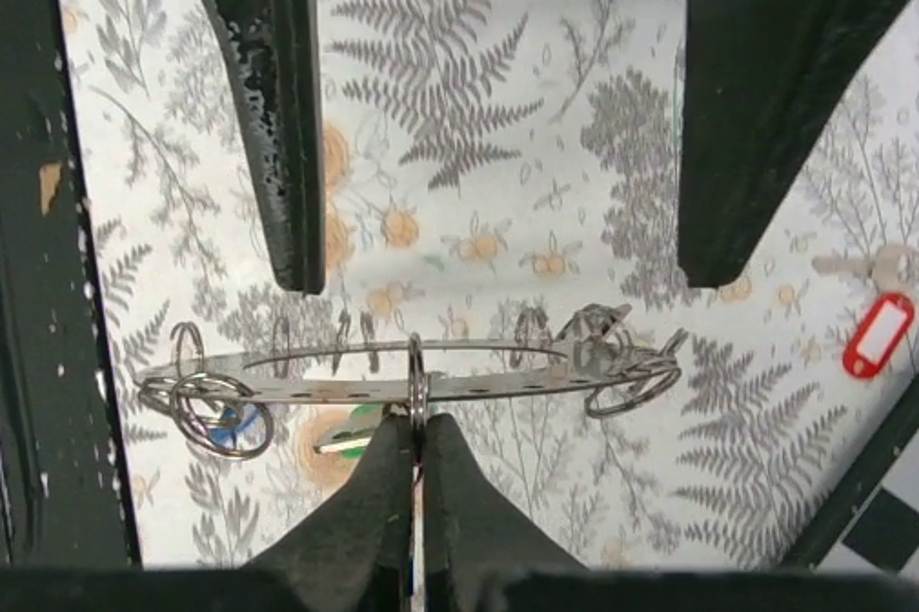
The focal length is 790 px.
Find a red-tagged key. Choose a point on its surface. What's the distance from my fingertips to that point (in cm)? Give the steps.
Where the fingertips would meet: at (419, 428), depth: about 14.9 cm
Red-tagged key: at (885, 326), depth: about 40.4 cm
Forward = object depth - fingertip depth = 40.4 - 14.9 = 25.5 cm
Right of the fingertips: about 23.9 cm
Down from the fingertips: about -2.1 cm
Distance = sqrt(forward^2 + right^2 + down^2) = sqrt(25.5^2 + 23.9^2 + (-2.1)^2) = 35.0 cm
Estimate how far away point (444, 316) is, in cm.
40.2
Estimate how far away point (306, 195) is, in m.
0.112
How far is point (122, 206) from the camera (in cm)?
39.6
